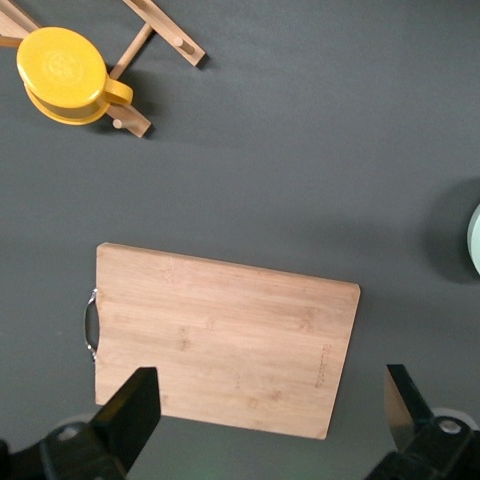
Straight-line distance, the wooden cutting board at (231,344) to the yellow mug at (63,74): 34.9 centimeters.
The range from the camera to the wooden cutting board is 50.8 centimeters.
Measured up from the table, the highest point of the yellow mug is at 11.3 centimeters.
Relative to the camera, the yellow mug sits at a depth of 33.5 centimeters.
